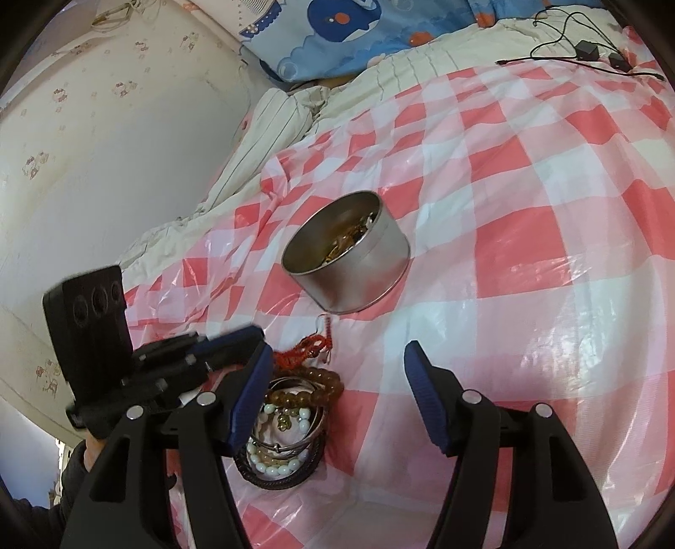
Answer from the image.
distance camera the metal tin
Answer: 18.2 cm
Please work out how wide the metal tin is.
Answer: 8.7 cm
